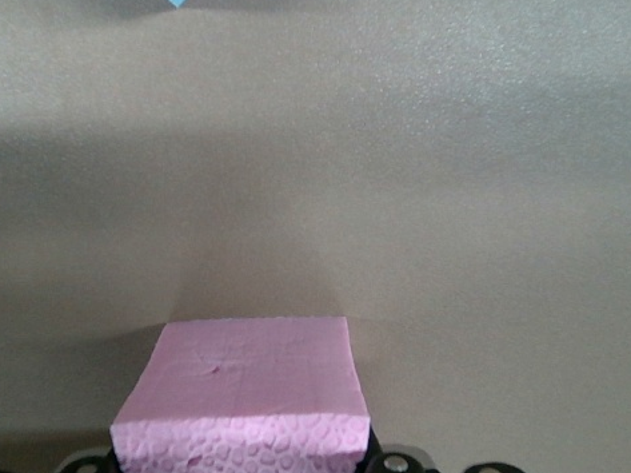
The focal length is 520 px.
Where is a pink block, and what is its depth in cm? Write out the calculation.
Pixel: (240, 429)
Opposite edges: (111, 432), (367, 432)
Apparent span = 367 - 111 = 256 px
Actual span: about 5.7 cm
Depth = focal length * actual span / apparent span = 520 * 5.7 / 256 = 11.6 cm
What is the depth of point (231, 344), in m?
0.15
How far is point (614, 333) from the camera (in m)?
0.18
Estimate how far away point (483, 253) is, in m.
0.17
